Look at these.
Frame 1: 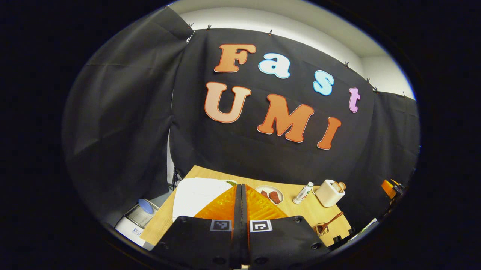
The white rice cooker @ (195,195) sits 0.37 meters from the camera.
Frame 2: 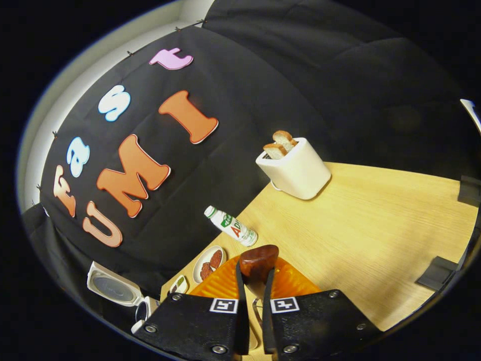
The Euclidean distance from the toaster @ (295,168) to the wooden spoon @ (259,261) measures 0.31 meters.
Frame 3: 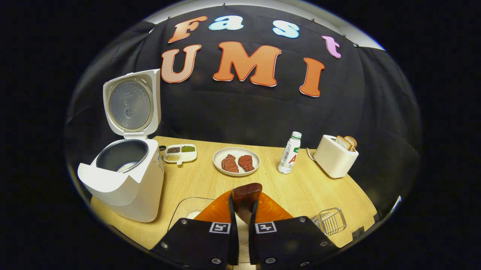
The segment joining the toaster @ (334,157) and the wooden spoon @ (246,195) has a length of 0.52 meters.
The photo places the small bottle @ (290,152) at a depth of 0.43 meters.
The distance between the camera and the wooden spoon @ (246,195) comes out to 0.10 meters.
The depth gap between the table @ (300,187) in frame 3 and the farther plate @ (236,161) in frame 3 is 0.15 meters.
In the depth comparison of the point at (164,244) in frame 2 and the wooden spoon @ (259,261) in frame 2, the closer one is the wooden spoon @ (259,261) in frame 2.
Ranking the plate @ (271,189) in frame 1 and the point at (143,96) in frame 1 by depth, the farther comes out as the plate @ (271,189) in frame 1.
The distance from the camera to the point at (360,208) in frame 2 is 0.27 meters.
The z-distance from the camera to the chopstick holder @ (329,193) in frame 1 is 0.58 meters.
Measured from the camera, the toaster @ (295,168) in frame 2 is 0.37 meters away.
